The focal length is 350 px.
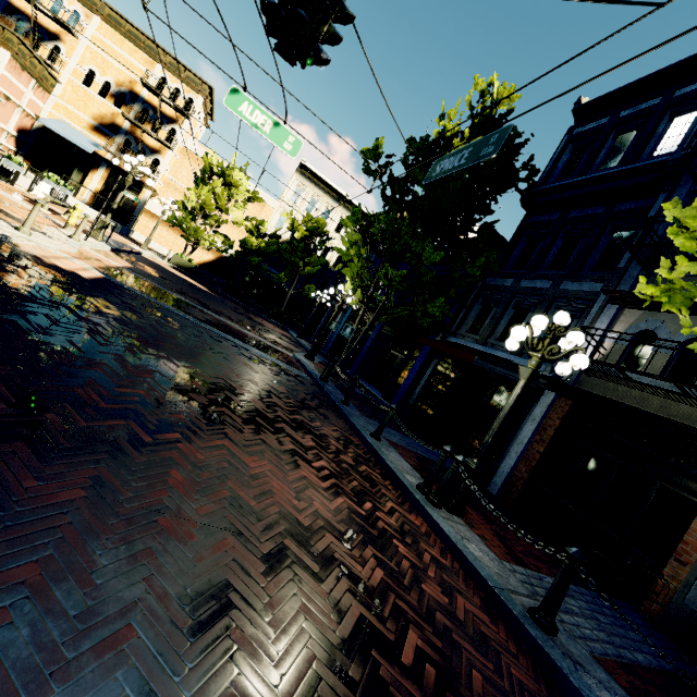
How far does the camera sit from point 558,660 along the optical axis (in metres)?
3.13

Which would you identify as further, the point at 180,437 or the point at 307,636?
the point at 180,437

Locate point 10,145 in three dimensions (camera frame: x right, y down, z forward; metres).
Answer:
(-21.24, -12.76, 21.89)

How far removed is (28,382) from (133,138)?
1153 inches

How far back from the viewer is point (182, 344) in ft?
22.1

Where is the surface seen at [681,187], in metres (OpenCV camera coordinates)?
(8.79, -4.25, 9.21)

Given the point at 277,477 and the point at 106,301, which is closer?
the point at 277,477

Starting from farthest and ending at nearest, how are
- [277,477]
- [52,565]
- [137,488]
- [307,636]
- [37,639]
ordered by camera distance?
[277,477] > [137,488] > [307,636] > [52,565] > [37,639]

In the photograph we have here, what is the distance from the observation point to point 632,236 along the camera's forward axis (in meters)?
9.61

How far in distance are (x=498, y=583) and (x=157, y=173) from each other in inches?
1181

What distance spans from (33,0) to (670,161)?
109 feet

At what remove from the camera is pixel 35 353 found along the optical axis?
349 cm

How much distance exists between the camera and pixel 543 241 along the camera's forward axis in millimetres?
12938

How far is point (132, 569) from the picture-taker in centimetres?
193

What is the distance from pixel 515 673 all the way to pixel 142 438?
3.76m

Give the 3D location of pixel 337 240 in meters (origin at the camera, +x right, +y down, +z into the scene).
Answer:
(-1.13, -10.75, 34.56)

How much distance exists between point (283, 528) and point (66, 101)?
106 feet

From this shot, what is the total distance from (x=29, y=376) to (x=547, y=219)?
15.3 meters

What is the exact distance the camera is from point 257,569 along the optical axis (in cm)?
242

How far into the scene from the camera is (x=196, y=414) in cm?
420

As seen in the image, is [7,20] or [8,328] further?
[7,20]

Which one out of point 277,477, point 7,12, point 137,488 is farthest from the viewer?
point 7,12

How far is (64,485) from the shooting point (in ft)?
7.22
